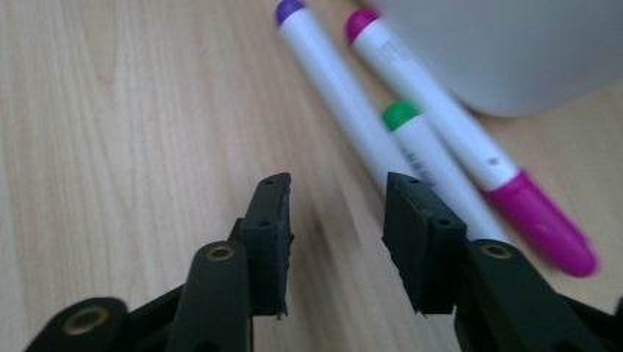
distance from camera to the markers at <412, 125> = 4.7 in
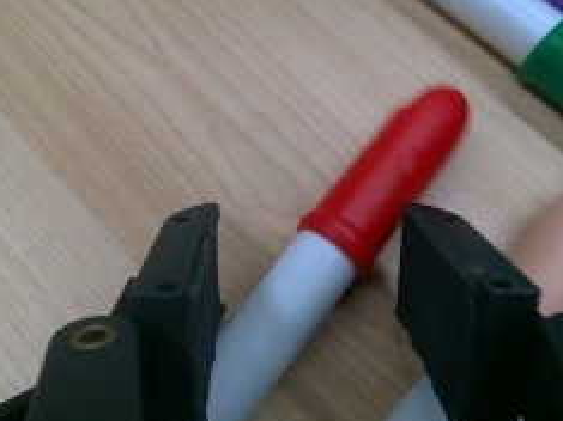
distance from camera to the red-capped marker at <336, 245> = 4.1 in
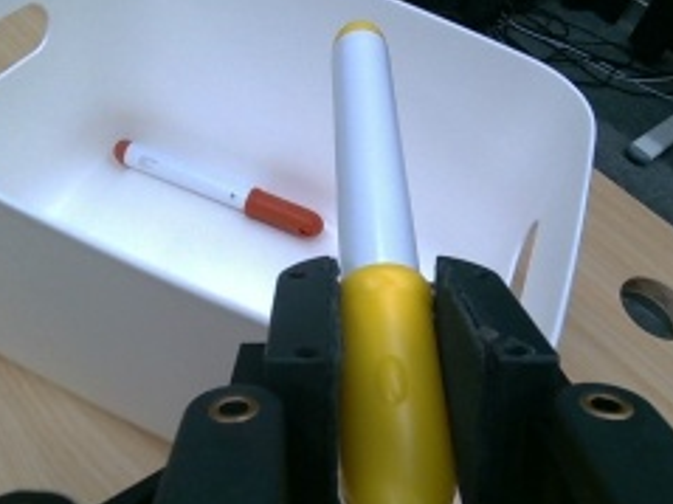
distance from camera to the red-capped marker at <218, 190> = 14.4 in
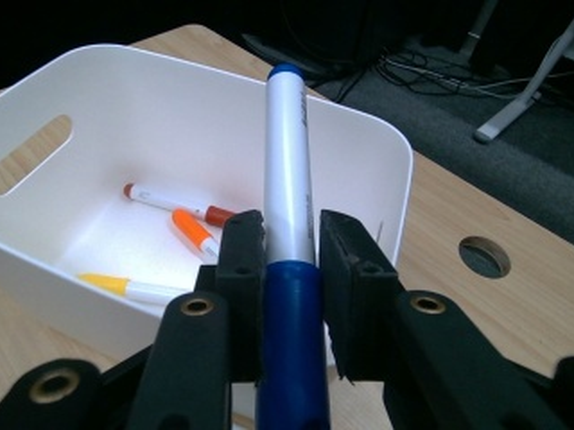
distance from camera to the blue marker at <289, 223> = 4.4 in
